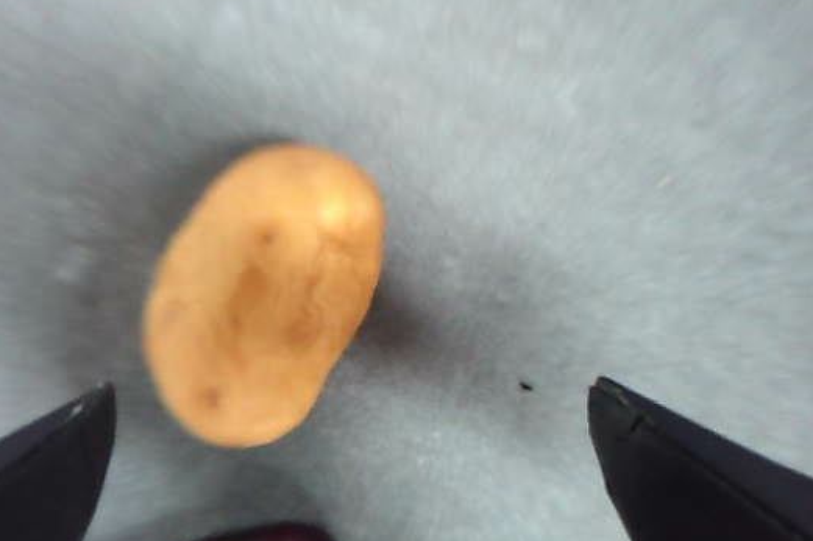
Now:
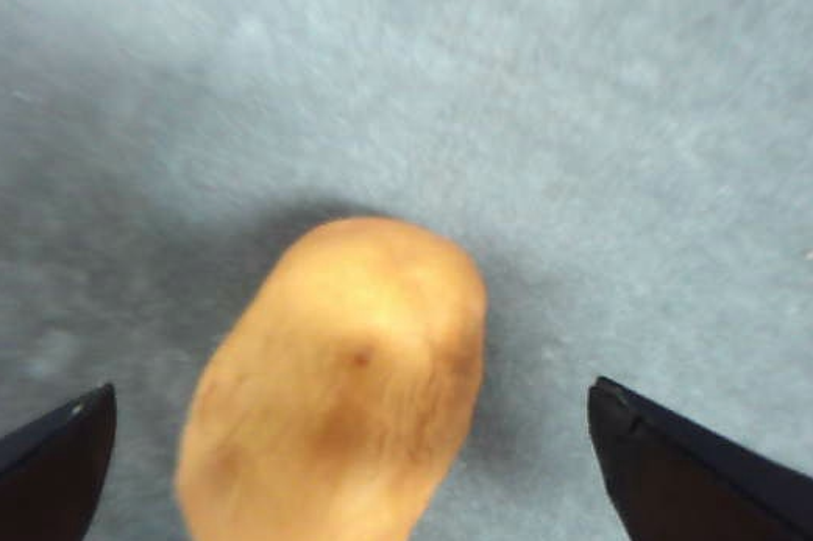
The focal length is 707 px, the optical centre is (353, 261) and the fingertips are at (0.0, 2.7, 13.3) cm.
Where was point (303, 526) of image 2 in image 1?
[221, 358]
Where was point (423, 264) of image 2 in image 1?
[321, 172]
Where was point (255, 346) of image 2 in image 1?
[194, 232]
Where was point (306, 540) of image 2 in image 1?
[224, 369]
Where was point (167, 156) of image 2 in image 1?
[166, 114]
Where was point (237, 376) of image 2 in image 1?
[182, 254]
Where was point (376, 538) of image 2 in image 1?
[280, 373]
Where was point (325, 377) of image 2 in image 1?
[240, 250]
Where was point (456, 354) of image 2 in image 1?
[342, 239]
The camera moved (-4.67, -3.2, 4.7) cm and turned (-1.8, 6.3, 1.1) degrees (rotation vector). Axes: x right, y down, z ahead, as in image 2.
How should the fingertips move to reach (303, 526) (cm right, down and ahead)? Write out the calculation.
Same point in image 1: (221, 358)
Lens distortion: small
With the camera's turn undone = (221, 358) rotated by (1.8, -6.3, -1.1) degrees = (141, 341)
Disparity in y = 341 - 526 = -185 px
Pixels from centre = 341 - 261 = 80 px
Depth = (focal length * move down - pixels from centre * move ahead) / disparity = (707 * (-3.2) - 80 * 4.7) / (-185) = (-2262.4 - 376) / (-185) = -2638.4 / (-185) = 14.3 cm
Right of the camera = (x - centre x) * depth / focal length = (303 - 353) * 14.3 / 707 = -1.0 cm
Down from the camera = (y - centre y) * depth / focal length = (526 - 261) * 14.3 / 707 = 5.4 cm
From the fingertips = (right, down, depth) - fingertips = (-1.0, 5.4, 14.3) - (0.0, 2.7, 13.3) = (-1.0, 2.7, 1.0) cm
Between the fingers? no
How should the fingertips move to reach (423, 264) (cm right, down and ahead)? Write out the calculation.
Same point in image 1: (321, 172)
Lens distortion: small
With the camera's turn undone = (321, 172) rotated by (1.8, -6.3, -1.1) degrees = (240, 150)
Disparity in x = 240 - 423 = -183 px
Pixels from centre = 240 - 353 = -113 px
Depth = (focal length * move right - pixels from centre * move ahead) / disparity = (707 * (-4.67) - (-113) * 4.7) / (-183) = (-3301.69 - (-531.1)) / (-183) = -2770.59 / (-183) = 15.1 cm
Right of the camera = (x - centre x) * depth / focal length = (423 - 353) * 15.1 / 707 = 1.5 cm
Down from the camera = (y - centre y) * depth / focal length = (264 - 261) * 15.1 / 707 = 0.1 cm
From the fingertips = (right, down, depth) - fingertips = (1.5, 0.1, 15.1) - (0.0, 2.7, 13.3) = (1.5, -2.6, 1.8) cm
Between the fingers? no
